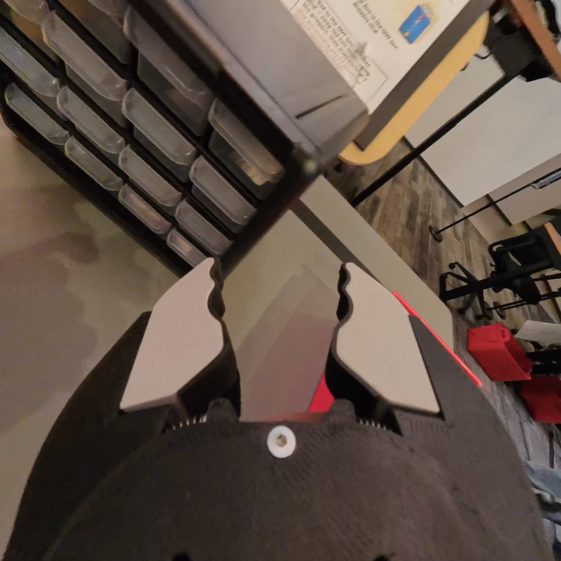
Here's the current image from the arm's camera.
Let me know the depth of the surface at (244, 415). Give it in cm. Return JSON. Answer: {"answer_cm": 26.1}
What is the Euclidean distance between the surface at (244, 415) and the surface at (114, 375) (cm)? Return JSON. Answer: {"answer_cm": 23.1}
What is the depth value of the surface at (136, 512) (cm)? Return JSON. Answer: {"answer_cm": 4.0}
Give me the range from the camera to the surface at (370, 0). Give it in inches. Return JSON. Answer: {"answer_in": 10.2}
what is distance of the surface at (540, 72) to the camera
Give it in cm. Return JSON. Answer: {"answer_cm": 104.3}
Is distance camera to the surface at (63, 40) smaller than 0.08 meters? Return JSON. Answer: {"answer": false}
